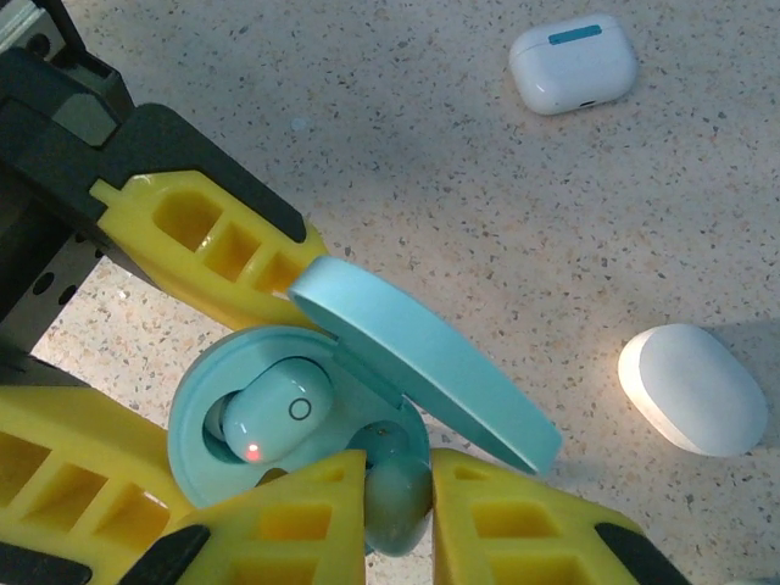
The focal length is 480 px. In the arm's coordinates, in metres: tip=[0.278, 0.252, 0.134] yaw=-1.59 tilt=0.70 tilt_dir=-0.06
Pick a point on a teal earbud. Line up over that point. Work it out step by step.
Teal earbud: at (399, 522)
Going straight down, the gripper lands at: (398, 474)
Offset right in the picture ≈ -0.001 m
Offset up in the picture ≈ -0.006 m
Picture right, in the arm's axes = (cos(yaw), sin(yaw)) = (cos(-1.59), sin(-1.59)) = (-0.019, -1.000)
Picture up, in the arm's axes = (-sin(yaw), cos(yaw)) = (1.000, -0.019)
Move = offset right × picture right + offset up × picture up = -0.001 × (-0.019, -1.000) + (-0.006) × (1.000, -0.019) = (-0.006, 0.001) m
Target = tip + move = (0.278, 0.252) + (-0.006, 0.001) = (0.272, 0.253) m
Length of the move = √((-0.006)² + 0.001²) = 0.006 m
Lined up before the move (within 0.02 m)? 0.006 < 0.02, so yes
